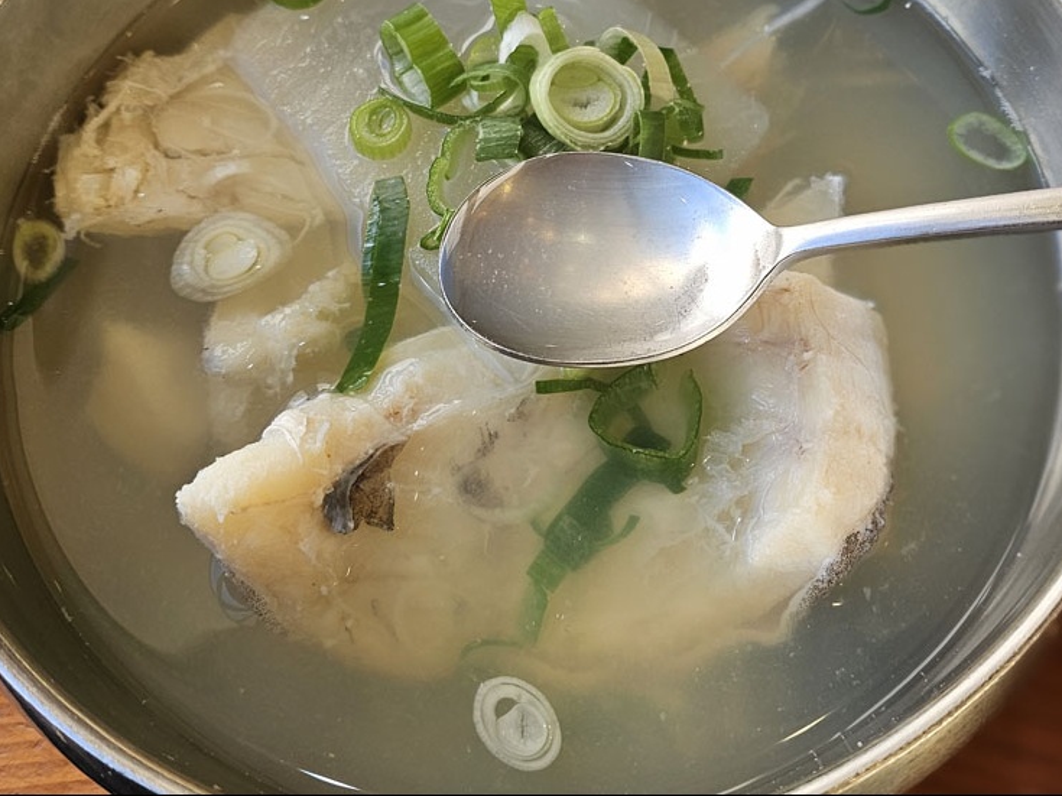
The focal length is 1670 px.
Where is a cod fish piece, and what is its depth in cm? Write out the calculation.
Location: (497, 473)
Edge pixels: (213, 551), (889, 455)
Size in the image = √((889 − 213)² + (551 − 455)²) = 683 px
Actual size ≈ 11.0 cm
Distance = focal length × actual size ÷ size in the image = 1670 × 11.0 ÷ 683 = 26.9 cm
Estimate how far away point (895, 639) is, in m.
0.271
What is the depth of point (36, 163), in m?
0.296
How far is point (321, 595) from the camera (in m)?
0.267
